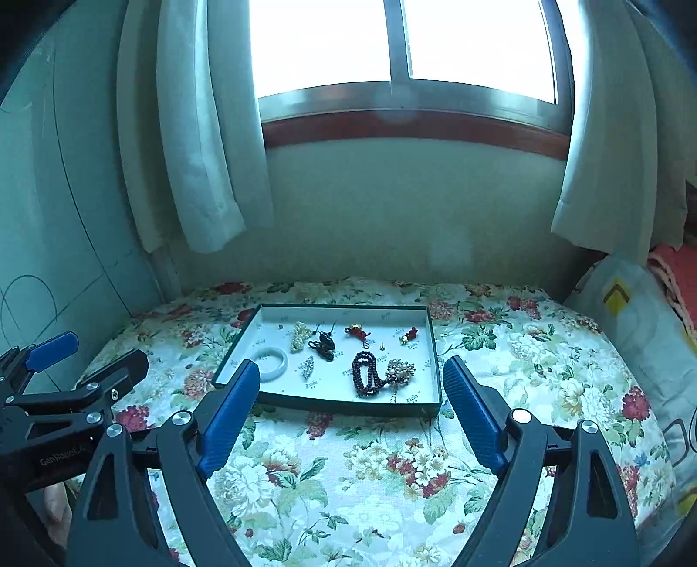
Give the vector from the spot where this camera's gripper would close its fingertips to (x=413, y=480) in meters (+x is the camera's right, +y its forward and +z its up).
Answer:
(0.070, 0.118, -0.180)

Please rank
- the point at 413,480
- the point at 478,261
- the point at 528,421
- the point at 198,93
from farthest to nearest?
the point at 478,261 > the point at 198,93 > the point at 413,480 > the point at 528,421

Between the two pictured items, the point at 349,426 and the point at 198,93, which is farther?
the point at 198,93

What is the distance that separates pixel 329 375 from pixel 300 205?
43.6 cm

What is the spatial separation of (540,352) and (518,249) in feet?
1.170

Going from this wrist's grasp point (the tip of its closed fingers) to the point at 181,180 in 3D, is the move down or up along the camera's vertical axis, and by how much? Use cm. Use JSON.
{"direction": "up", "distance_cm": 25.9}

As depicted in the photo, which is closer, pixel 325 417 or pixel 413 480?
pixel 413 480

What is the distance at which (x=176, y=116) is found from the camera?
352mm

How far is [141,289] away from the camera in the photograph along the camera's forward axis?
0.690m

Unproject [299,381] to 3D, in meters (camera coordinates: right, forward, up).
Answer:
(-0.081, 0.391, -0.137)

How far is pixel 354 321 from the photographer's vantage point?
0.506 metres

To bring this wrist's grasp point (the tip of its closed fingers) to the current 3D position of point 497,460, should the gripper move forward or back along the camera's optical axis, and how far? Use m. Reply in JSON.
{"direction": "back", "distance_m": 0.068}

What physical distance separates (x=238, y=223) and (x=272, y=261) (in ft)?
0.657

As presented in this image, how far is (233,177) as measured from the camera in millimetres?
508

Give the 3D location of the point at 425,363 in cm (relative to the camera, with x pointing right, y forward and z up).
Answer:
(11.8, 40.4, -11.3)

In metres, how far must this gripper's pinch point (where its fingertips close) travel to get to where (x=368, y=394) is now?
0.255

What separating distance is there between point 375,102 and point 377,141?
0.178 metres

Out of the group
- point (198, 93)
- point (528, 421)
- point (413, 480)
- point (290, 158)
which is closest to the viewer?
point (528, 421)

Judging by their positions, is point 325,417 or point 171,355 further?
point 171,355

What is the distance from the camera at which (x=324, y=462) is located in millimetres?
278

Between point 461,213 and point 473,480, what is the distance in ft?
1.894

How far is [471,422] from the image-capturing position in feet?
0.279

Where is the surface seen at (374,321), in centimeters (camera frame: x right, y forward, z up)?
(4.3, 50.0, -5.5)

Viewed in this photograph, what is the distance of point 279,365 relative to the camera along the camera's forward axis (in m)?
0.422

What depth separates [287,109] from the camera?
63.1 centimetres

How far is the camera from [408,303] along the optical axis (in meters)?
0.567

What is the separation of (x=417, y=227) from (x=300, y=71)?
0.575 metres
